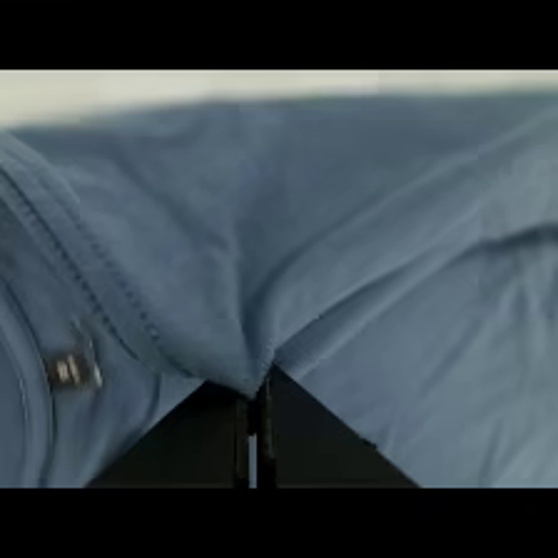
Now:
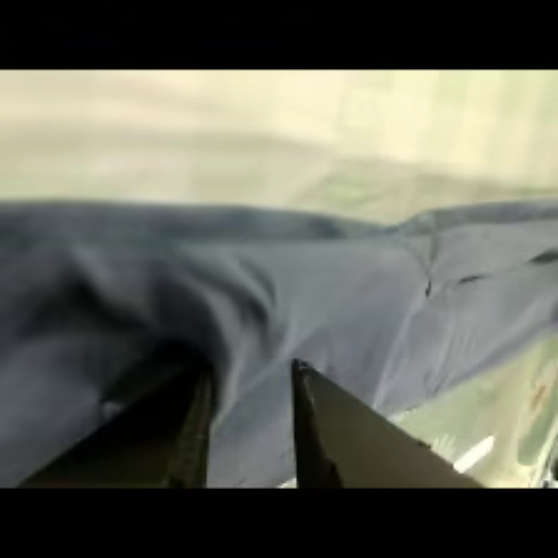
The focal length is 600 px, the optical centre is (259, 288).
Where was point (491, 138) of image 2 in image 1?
out of view
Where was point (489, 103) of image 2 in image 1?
out of view
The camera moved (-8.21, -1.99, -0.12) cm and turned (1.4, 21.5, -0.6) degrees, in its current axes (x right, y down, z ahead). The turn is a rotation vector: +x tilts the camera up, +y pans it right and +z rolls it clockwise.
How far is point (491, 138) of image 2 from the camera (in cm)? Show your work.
Match in image 1: out of view, so can't triangulate
Depth by eye ≈ 37.5 cm
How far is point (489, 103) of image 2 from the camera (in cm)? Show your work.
Match in image 1: out of view, so can't triangulate
Depth by eye ≈ 35.5 cm
